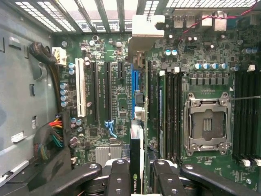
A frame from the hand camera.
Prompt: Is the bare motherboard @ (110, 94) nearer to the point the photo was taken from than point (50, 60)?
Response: no

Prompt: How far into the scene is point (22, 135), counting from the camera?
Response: about 16.9 cm

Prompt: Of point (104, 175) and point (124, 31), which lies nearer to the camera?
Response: point (104, 175)

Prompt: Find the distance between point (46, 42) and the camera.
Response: about 22.1 cm

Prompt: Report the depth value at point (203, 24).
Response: about 21.5 cm

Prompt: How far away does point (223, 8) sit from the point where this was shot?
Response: about 20.8 cm

